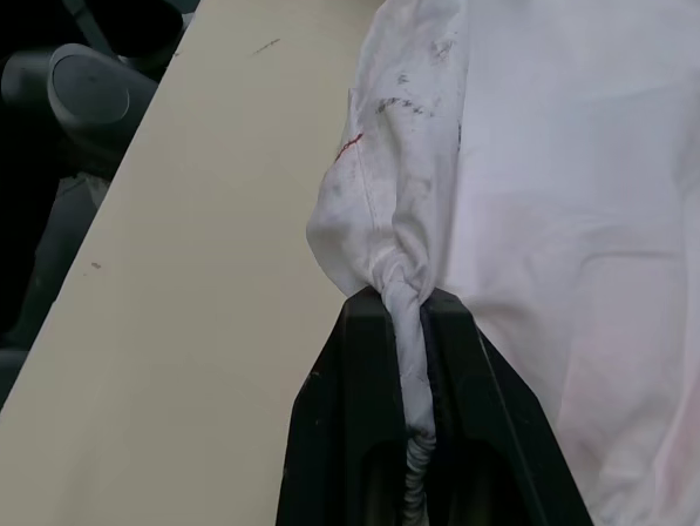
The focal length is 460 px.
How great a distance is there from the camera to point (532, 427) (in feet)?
0.20

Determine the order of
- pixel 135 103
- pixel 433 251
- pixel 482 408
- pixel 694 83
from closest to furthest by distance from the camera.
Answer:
pixel 482 408 < pixel 433 251 < pixel 694 83 < pixel 135 103

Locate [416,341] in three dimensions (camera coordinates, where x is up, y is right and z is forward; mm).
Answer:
(-12, 11, 74)

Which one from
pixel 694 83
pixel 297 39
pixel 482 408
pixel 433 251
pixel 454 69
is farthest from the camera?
pixel 297 39

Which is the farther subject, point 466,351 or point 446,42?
point 446,42

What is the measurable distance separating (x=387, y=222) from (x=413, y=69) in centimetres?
4.4

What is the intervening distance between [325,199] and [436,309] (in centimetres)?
4.0

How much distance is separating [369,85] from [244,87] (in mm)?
124

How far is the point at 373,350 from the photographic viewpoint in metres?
0.07

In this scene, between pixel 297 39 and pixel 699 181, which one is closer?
pixel 699 181

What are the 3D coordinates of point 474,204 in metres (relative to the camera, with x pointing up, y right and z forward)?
(0.014, 0.031, 0.114)

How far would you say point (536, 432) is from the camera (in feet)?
0.20

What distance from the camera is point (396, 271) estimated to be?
0.09 metres

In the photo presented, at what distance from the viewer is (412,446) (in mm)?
66

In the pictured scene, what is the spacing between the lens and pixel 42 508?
0.16 m

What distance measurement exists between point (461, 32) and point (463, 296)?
0.07 metres

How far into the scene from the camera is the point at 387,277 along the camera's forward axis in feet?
0.28

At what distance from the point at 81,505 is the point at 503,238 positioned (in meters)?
0.17

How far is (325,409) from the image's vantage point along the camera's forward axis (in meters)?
0.06

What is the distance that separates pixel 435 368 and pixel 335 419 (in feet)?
0.06

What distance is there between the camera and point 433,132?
4.01 inches

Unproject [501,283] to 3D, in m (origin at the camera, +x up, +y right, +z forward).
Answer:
(-0.005, 0.034, 0.104)

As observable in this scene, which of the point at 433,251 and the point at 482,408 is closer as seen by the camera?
the point at 482,408
